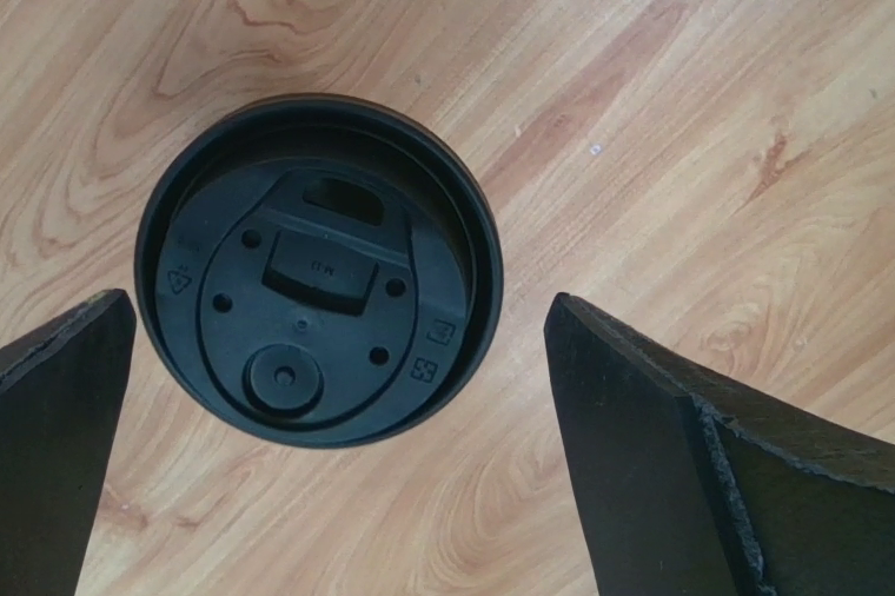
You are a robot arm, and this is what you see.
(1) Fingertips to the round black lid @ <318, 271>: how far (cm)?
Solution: 2.4 centimetres.
